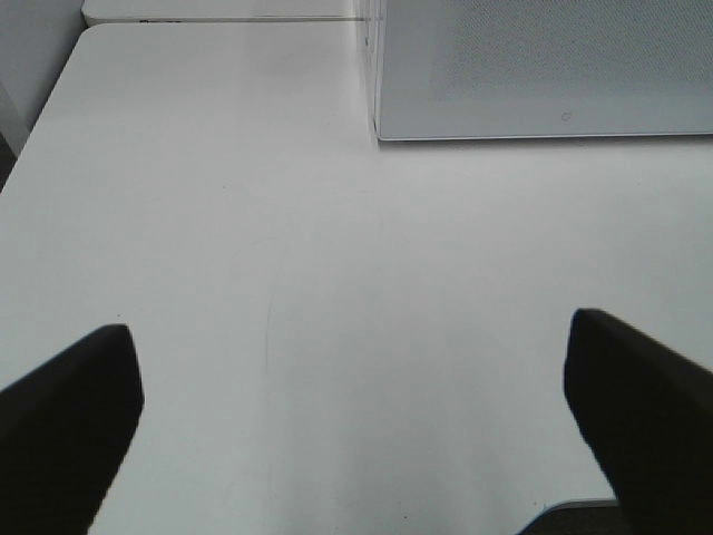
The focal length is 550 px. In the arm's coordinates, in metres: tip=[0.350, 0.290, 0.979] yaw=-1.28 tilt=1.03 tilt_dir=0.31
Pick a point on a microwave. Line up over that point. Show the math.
Microwave: pixel (535, 67)
Spot straight below the gripper: below the picture
Error right in the picture ≈ 0.155 m
Error up in the picture ≈ 0.363 m
Picture right, in the arm's axes = (cos(yaw), sin(yaw)) = (cos(-1.28), sin(-1.28)) = (0.287, -0.958)
Picture up, in the arm's axes = (-sin(yaw), cos(yaw)) = (0.958, 0.287)
Move = error right × picture right + error up × picture up = 0.155 × (0.287, -0.958) + 0.363 × (0.958, 0.287) = (0.392, -0.044) m
New position = tip + move = (0.350, 0.290) + (0.392, -0.044) = (0.742, 0.246) m
Length of the move = √(0.392² + (-0.044)²) = 0.394 m
Lined up to begin with (within 0.02 m)? 0.394 ≥ 0.02, so no
